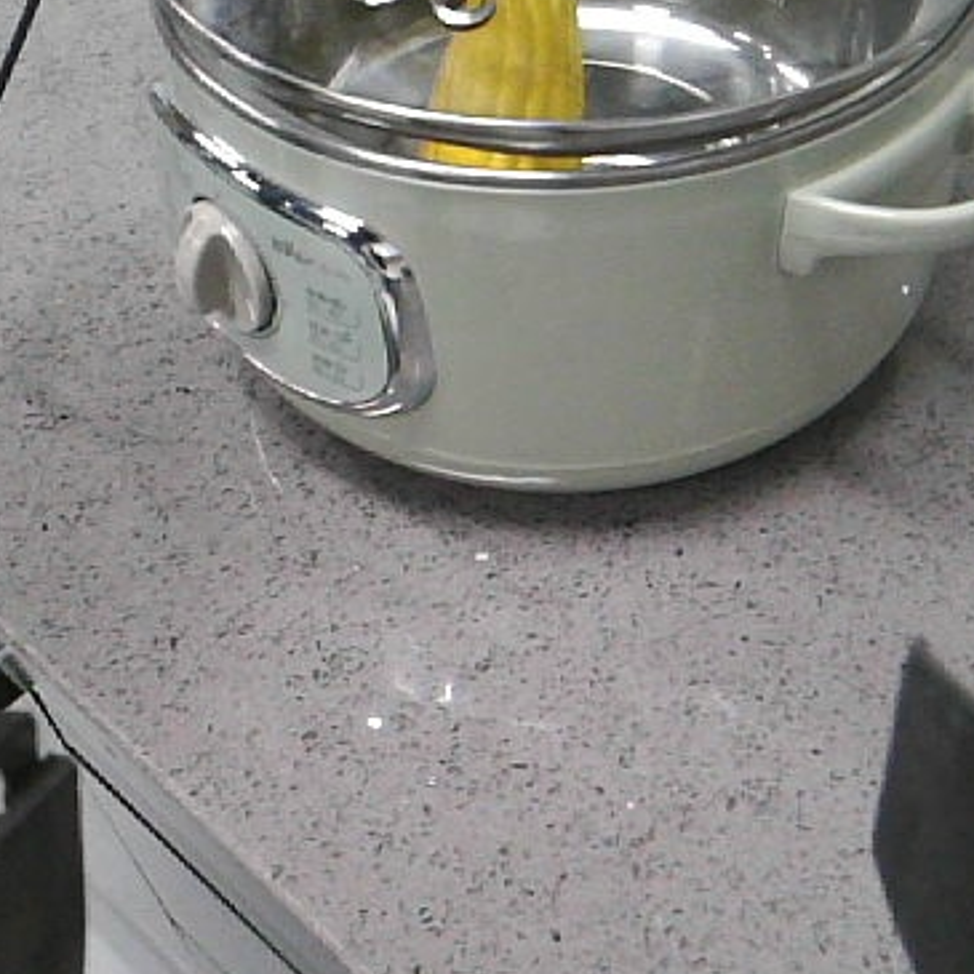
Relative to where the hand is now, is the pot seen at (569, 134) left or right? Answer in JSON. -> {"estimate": "right"}
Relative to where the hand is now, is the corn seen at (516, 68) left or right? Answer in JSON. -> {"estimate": "right"}
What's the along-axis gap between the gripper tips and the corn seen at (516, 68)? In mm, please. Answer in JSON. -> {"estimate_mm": 334}
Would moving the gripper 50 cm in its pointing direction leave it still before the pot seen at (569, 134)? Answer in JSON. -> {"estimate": false}
